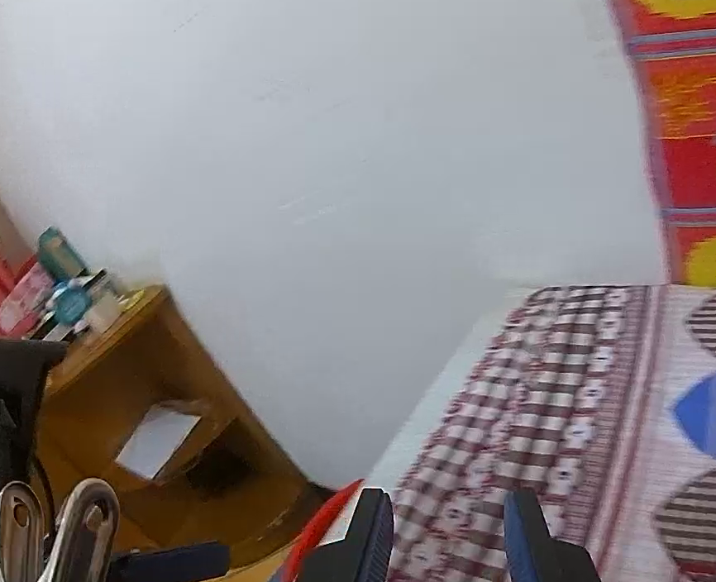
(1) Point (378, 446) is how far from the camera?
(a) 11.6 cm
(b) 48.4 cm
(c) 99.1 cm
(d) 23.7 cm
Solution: (c)
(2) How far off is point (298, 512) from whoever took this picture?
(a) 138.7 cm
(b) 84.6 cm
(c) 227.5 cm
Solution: (a)
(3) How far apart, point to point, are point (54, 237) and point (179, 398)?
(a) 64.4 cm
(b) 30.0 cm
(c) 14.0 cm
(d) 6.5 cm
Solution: (a)
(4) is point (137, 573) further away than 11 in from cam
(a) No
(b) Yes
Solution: (a)
